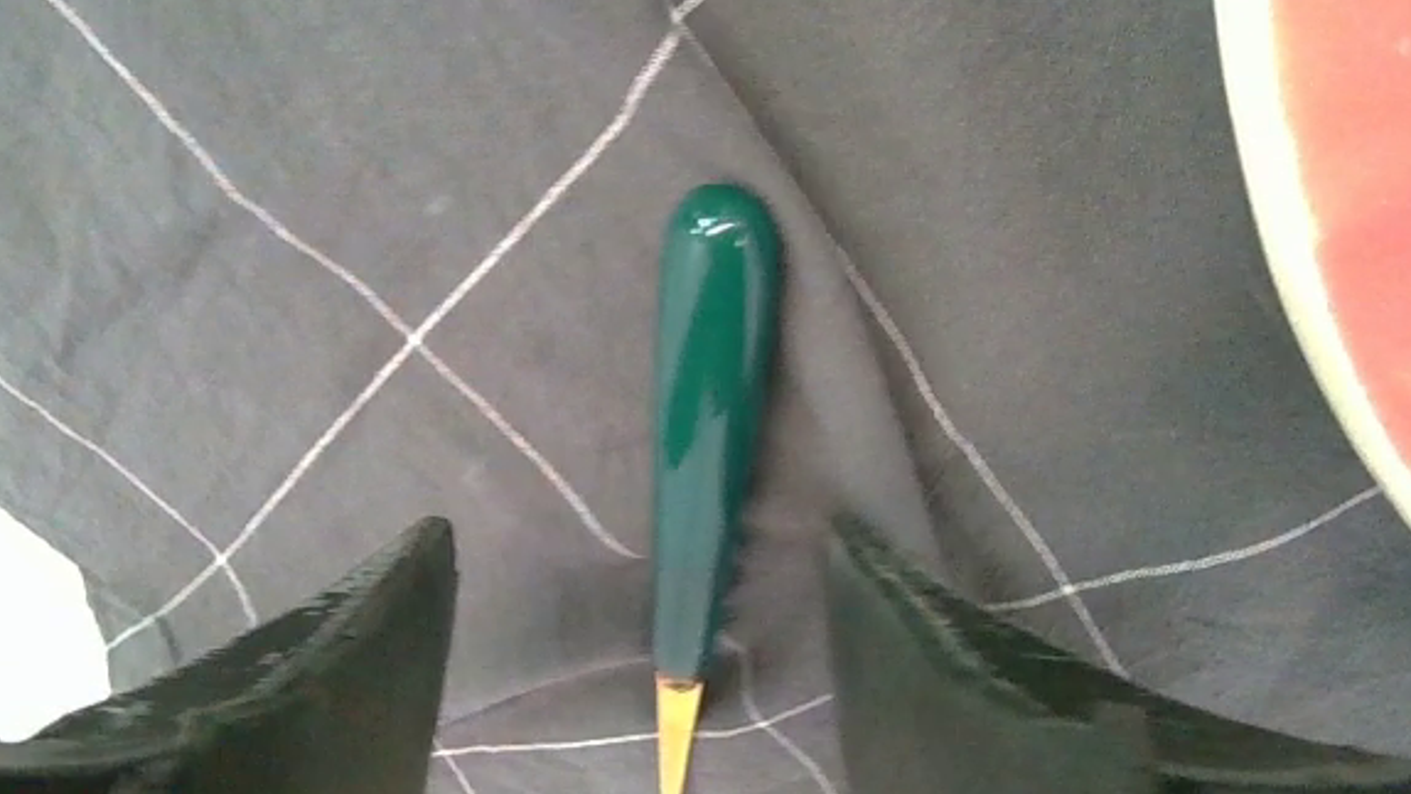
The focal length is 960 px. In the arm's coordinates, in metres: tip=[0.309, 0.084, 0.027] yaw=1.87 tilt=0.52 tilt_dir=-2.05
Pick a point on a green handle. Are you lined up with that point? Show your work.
Green handle: at (723, 247)
Going straight down, the gripper lands at: (652, 511)
Error right in the image ≈ 0.010 m
Error up in the image ≈ 0.047 m
Image right, in the arm's axes = (cos(yaw), sin(yaw)) = (cos(1.87), sin(1.87)) = (-0.295, 0.956)
Image up, in the arm's axes = (-sin(yaw), cos(yaw)) = (-0.956, -0.295)
Move = error right * image right + error up * image up = 0.010 * (-0.295, 0.956) + 0.047 * (-0.956, -0.295) = (-0.048, -0.004) m
Target = tip + move = (0.309, 0.084) + (-0.048, -0.004) = (0.261, 0.080) m
Length of the move = sqrt((-0.048)^2 + (-0.004)^2) = 0.048 m
Lined up (within 0.02 m)? 0.048 >= 0.02, so no
